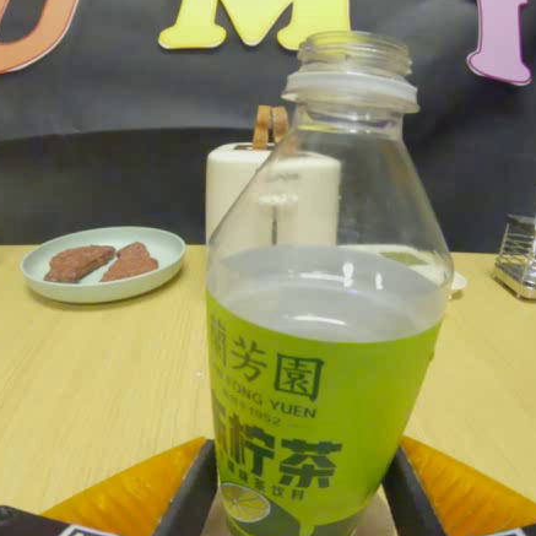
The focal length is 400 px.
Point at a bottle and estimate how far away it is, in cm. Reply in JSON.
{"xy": [328, 254], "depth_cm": 8.5}
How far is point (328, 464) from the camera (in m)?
0.097
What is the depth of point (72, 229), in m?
0.562
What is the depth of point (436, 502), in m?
0.094
